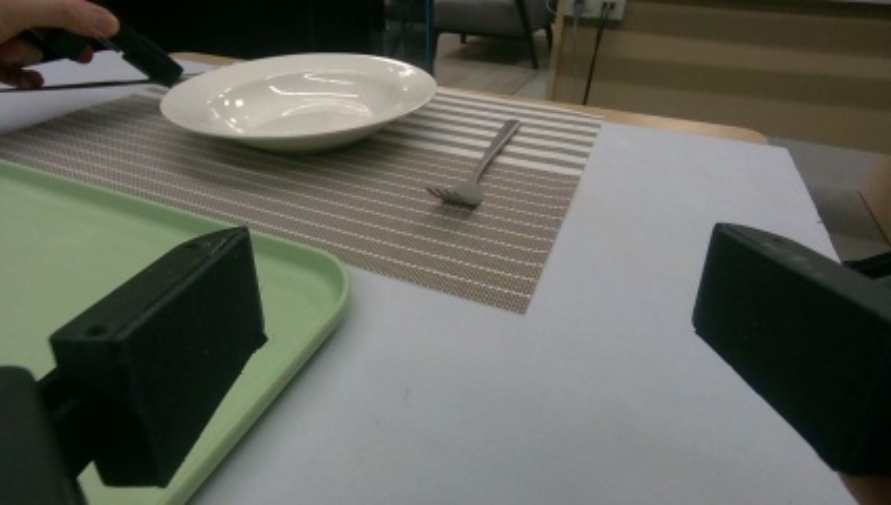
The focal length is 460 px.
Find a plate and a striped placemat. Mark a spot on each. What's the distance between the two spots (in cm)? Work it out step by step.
Plate: pixel (301, 102), depth ≈ 42.3 cm
Striped placemat: pixel (341, 200), depth ≈ 29.3 cm
Difference in the image plane ≈ 12.6 cm
Depth difference = 42.3 − 29.3 = 13.0 cm
Straight-line distance = √(difference in the image plane² + depth difference²) = √(12.6² + 13.0²) = 18.1 cm
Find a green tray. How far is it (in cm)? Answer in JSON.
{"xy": [85, 234], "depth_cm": 25.4}
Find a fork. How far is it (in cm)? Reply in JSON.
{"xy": [465, 194], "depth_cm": 29.5}
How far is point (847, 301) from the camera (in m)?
0.06
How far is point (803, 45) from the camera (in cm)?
122.7
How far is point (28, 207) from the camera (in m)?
0.28
